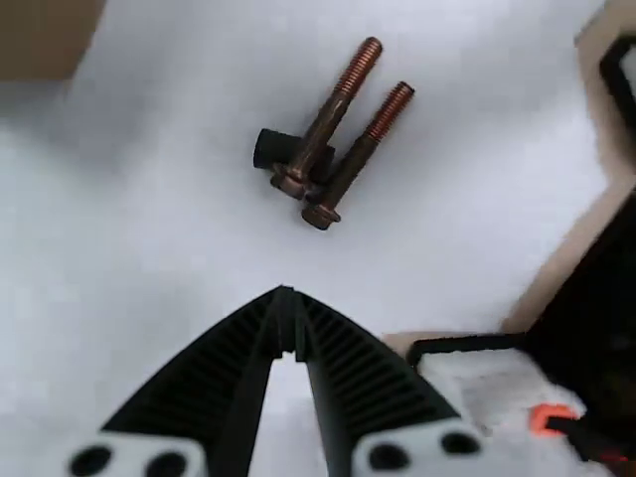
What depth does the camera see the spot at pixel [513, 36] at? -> 18.7 centimeters
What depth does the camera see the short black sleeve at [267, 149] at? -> 19.3 centimeters
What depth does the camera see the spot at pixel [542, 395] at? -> 22.0 centimeters
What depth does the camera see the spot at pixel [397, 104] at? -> 19.0 centimeters
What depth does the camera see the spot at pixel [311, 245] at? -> 22.3 centimeters
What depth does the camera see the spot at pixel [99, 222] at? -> 22.7 centimeters
